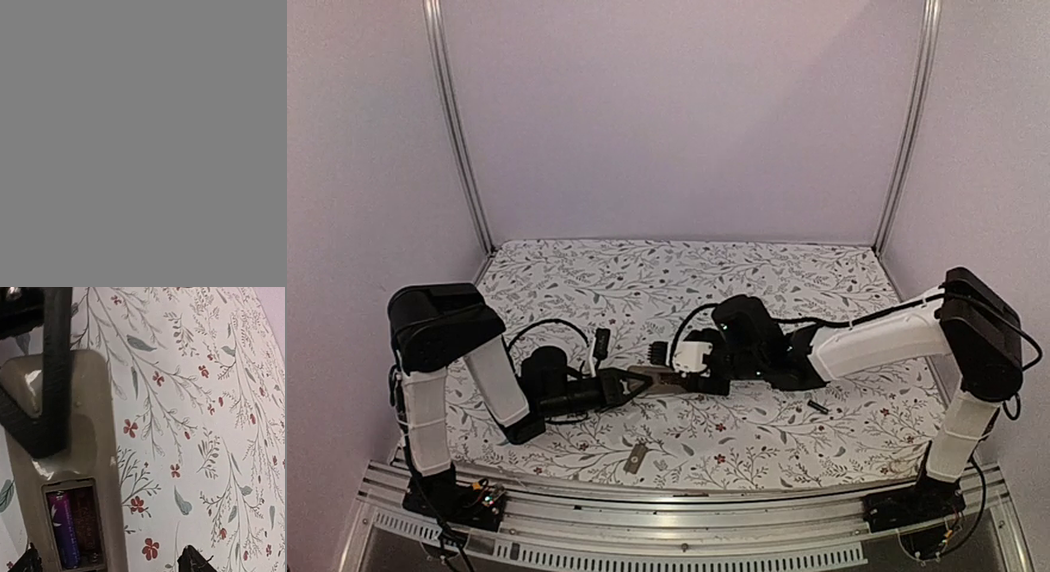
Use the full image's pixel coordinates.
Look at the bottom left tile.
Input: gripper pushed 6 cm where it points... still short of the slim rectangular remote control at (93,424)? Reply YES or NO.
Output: NO
